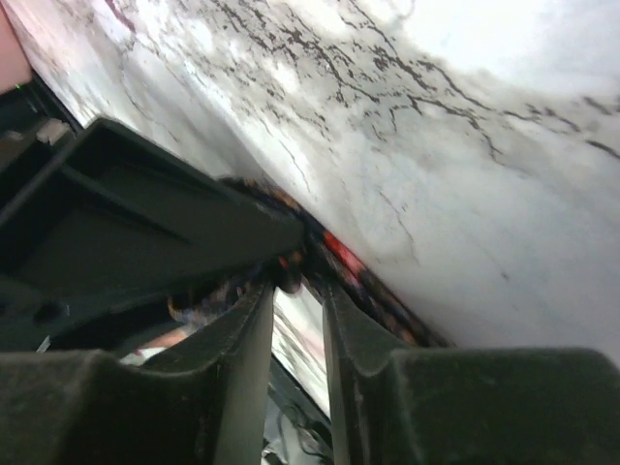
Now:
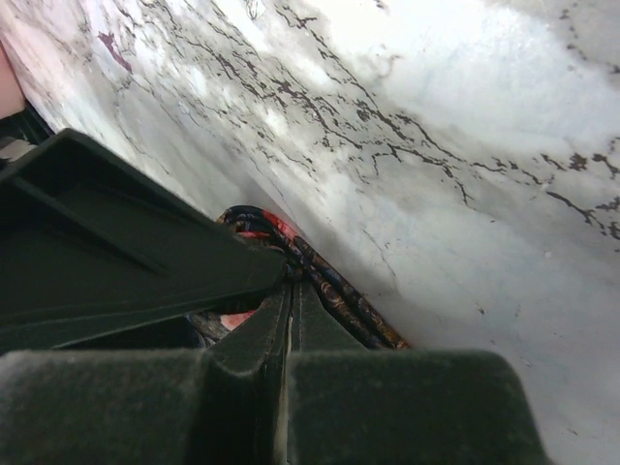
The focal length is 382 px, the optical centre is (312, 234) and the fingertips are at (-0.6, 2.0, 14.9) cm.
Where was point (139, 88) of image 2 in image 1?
[144, 49]
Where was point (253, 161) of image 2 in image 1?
[263, 122]
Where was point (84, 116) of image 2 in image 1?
[90, 83]
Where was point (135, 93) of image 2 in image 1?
[139, 54]
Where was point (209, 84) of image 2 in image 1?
[215, 39]
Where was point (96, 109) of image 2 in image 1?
[101, 75]
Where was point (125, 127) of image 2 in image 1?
[131, 92]
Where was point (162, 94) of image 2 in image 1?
[167, 54]
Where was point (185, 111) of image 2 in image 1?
[191, 71]
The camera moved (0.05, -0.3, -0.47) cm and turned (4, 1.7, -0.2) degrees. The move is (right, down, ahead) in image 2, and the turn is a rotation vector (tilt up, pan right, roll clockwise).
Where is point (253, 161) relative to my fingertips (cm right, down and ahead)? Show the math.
Same point in image 1: (263, 122)
Lens distortion: small
Corrected for the turn = (263, 122) rotated by (-4, -1.7, 0.2) degrees = (253, 150)
Shift in y = 150 - 161 = -11 px
Pixels from centre = 150 - 234 = -84 px
Depth = (focal length * move down - pixels from centre * move ahead) / shift = (382 * (-0.3) - (-84) * (-0.47)) / (-11) = (-114.6 - 39.48) / (-11) = -154.08 / (-11) = 14.0 cm
Right of the camera = (x - centre x) * depth / focal length = (253 - 312) * 14.0 / 382 = -2.2 cm
Down from the camera = (y - centre y) * depth / focal length = (161 - 234) * 14.0 / 382 = -2.7 cm
From the fingertips = (right, down, depth) - fingertips = (-2.2, -2.7, 14.0) - (-0.6, 2.0, 14.9) = (-1.6, -4.7, -0.9) cm
Between the fingers? no
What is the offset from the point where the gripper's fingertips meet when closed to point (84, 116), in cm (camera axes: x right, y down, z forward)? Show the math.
Same point in image 1: (90, 83)
Lens distortion: small
Corrected for the turn = (90, 83) rotated by (-4, -1.7, 0.2) degrees = (81, 110)
Shift in y = 110 - 116 = -6 px, too small to triangulate
Depth by eye: about 27.2 cm
Right of the camera: about -16.5 cm
Down from the camera: about -8.5 cm
From the fingertips = (right, down, depth) - fingertips = (-16.5, -8.5, 27.2) - (-0.6, 2.0, 14.9) = (-15.9, -10.5, 12.3) cm
Between the fingers? no
